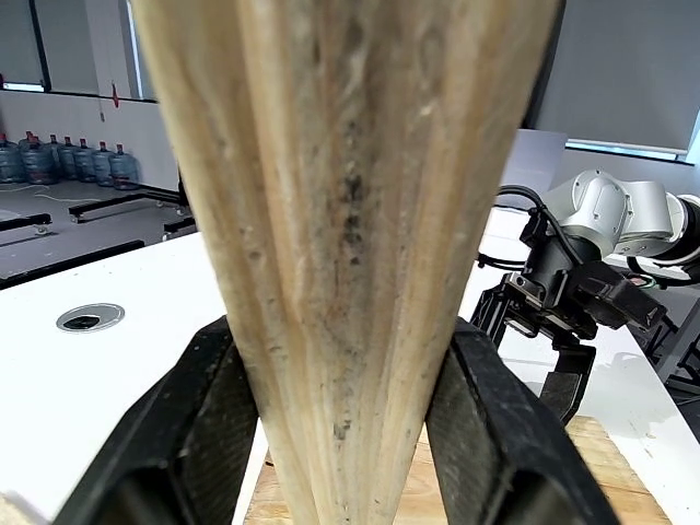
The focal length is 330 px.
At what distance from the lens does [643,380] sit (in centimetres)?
34.5

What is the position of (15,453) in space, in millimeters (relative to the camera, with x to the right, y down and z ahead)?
(-203, 102, 196)

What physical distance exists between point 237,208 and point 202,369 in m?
0.032

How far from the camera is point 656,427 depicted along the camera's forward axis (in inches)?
11.24

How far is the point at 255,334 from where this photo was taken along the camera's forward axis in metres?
0.061

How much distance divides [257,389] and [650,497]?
296 millimetres

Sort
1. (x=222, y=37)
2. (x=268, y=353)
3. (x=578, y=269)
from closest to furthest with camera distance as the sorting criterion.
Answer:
(x=222, y=37)
(x=268, y=353)
(x=578, y=269)

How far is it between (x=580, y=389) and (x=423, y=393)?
0.236 m

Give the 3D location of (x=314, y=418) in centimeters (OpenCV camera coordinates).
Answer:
(-0.8, 2.9, 7.2)

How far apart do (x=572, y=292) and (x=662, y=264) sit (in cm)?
14.1

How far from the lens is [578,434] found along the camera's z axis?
258mm

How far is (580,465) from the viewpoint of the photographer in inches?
2.01

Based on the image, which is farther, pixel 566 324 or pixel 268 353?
pixel 566 324

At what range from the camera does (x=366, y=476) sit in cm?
8.5

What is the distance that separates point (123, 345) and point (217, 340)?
29.1 centimetres

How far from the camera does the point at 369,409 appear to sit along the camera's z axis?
2.78 inches

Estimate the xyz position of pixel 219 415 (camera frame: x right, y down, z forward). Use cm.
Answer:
(-2.4, 2.4, 6.1)

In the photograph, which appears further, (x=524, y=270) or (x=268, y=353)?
(x=524, y=270)

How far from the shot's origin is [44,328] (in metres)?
0.298

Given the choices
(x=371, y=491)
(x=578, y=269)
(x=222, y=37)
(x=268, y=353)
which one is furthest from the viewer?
(x=578, y=269)

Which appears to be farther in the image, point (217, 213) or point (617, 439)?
point (617, 439)

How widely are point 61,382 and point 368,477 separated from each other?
0.278 meters

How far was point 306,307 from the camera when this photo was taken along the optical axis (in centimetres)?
5.7
